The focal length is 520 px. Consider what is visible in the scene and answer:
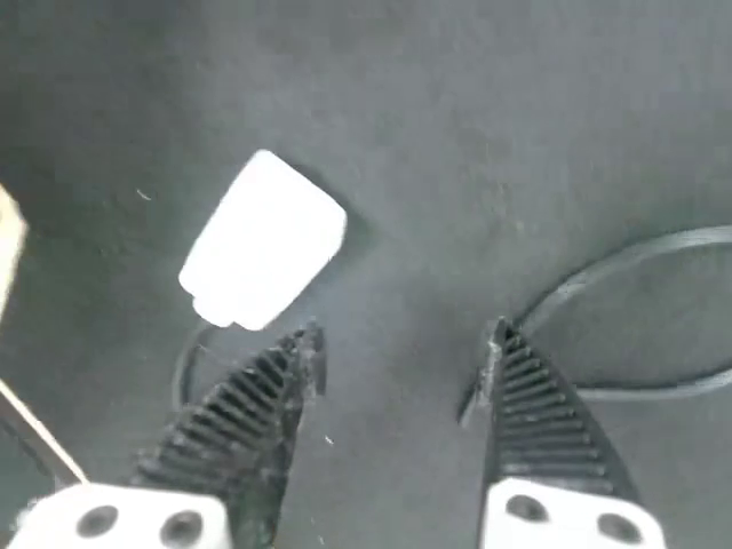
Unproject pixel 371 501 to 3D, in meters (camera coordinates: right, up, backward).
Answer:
(0.005, -0.098, -0.219)

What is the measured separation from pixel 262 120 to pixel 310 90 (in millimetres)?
17

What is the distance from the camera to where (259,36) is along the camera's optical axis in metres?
0.147

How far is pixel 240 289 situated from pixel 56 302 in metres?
0.067

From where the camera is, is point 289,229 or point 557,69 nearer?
point 557,69

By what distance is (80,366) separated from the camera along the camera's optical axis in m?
0.194

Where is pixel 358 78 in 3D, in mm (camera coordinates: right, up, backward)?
(0, 55, -151)

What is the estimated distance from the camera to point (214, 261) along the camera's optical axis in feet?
0.566

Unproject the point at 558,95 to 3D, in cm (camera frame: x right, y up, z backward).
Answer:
(5.8, 5.0, -15.1)

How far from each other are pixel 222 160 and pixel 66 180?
50 mm

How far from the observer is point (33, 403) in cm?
20.2

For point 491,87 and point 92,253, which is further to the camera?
point 92,253

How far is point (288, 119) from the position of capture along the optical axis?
15.6 cm

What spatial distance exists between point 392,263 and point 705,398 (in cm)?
12.8

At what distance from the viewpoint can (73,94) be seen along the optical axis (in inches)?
6.09

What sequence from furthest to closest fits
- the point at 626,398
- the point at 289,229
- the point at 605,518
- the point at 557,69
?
the point at 626,398 → the point at 289,229 → the point at 557,69 → the point at 605,518

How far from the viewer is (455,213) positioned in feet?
0.548

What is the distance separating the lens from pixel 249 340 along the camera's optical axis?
18.8 centimetres

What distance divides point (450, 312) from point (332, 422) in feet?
0.213

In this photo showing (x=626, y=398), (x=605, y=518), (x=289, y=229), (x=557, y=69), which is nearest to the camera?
(x=605, y=518)

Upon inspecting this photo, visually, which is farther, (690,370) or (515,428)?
(690,370)

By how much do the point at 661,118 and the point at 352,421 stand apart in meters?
0.146

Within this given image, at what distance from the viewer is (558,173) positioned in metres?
0.160
